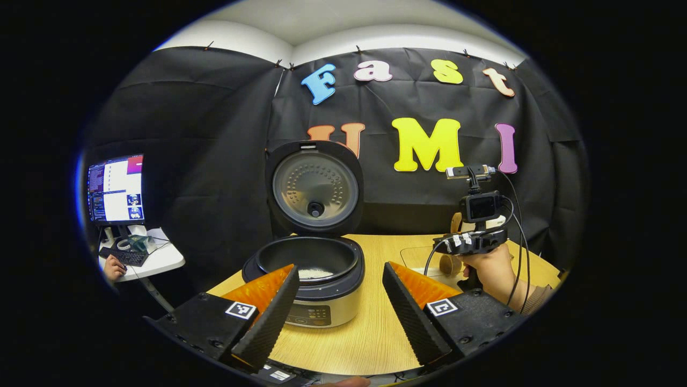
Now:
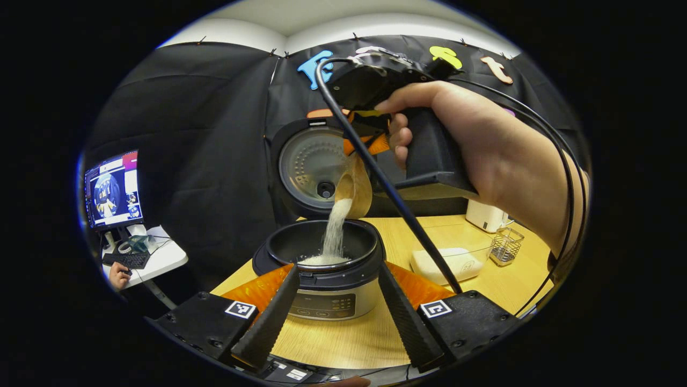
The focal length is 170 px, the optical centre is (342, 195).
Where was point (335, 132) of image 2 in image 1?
[325, 156]
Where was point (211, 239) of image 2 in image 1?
[209, 245]
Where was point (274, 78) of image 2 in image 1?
[278, 90]
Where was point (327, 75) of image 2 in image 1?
[329, 90]
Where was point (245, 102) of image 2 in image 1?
[248, 115]
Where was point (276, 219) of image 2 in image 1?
[273, 231]
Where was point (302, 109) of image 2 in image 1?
[303, 124]
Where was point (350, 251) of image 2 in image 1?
[332, 266]
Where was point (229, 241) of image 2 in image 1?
[226, 248]
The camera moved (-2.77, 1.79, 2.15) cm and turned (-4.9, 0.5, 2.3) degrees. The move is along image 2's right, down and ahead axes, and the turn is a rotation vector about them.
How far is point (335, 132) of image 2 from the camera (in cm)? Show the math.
Same point in image 1: (325, 156)
Lens distortion: too large to triangulate
Depth by eye ≈ 29.1 cm
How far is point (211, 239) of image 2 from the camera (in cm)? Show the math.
Same point in image 1: (209, 245)
Lens distortion: too large to triangulate
Depth by eye ≈ 69.1 cm
